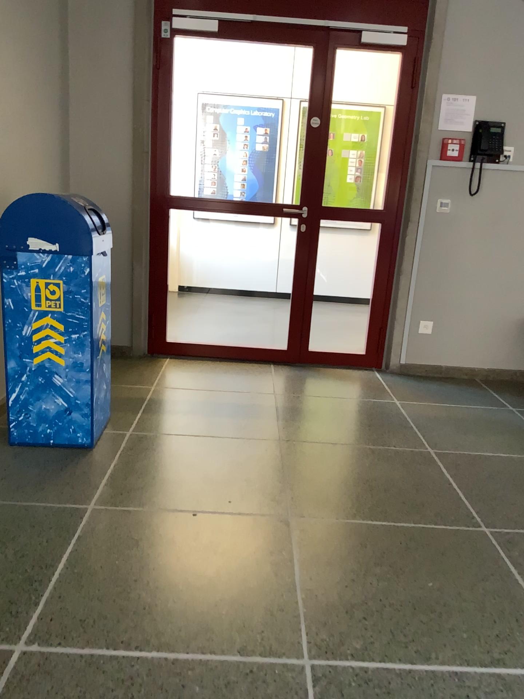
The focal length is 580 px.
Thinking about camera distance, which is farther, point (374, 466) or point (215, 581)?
point (374, 466)

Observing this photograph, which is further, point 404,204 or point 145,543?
point 404,204

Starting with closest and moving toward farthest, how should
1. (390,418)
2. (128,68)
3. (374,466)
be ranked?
(374,466) → (390,418) → (128,68)

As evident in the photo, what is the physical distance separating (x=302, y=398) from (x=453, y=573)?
163cm

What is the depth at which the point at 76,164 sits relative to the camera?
3.69 metres

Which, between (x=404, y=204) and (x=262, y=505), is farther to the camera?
(x=404, y=204)

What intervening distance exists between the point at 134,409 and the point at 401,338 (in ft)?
6.39

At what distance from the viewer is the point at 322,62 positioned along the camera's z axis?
3660 mm

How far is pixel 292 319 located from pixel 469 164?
1519mm

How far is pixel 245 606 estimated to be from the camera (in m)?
1.65

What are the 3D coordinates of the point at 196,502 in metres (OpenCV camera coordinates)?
(-0.24, 0.60, 2.19)

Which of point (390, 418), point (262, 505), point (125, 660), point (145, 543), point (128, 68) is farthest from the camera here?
point (128, 68)

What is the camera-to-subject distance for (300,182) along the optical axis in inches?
153

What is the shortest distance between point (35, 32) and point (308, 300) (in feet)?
7.39

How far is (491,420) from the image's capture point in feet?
10.7

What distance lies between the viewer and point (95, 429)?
2652mm

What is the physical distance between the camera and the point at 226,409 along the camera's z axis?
3152 millimetres

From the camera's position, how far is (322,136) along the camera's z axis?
3.78 meters

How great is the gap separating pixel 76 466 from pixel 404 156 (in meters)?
2.76

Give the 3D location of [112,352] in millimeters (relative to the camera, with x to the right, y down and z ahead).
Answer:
(-993, 69, 3883)

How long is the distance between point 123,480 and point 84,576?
0.60 m

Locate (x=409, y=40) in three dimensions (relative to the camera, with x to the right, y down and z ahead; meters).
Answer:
(0.92, -1.86, 3.60)

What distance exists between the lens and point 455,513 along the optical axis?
2.23m
